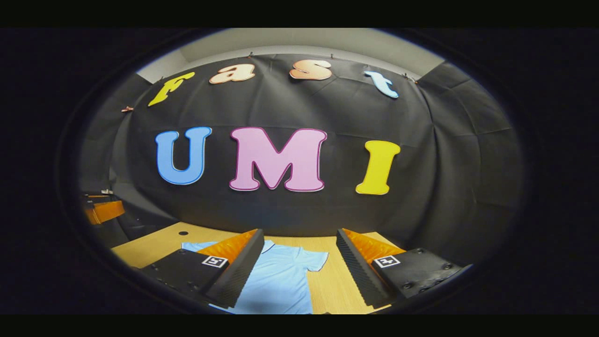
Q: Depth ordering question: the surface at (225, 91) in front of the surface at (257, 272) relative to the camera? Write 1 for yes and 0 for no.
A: 0
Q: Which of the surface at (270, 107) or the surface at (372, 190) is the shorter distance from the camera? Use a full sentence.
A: Between the surface at (372, 190) and the surface at (270, 107), the nearer to the camera turns out to be the surface at (270, 107).
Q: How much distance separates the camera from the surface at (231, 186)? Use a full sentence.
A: The z-distance from the camera to the surface at (231, 186) is 545 millimeters.
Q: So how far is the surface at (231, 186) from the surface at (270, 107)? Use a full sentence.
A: distance from the surface at (231, 186) to the surface at (270, 107) is roughly 393 millimeters
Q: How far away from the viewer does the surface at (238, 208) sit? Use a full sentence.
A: The surface at (238, 208) lies at roughly 588 millimeters from the camera.
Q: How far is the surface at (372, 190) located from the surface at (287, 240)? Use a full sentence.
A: distance from the surface at (372, 190) to the surface at (287, 240) is roughly 484 millimeters
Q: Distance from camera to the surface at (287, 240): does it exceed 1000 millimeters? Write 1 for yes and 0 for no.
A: 0
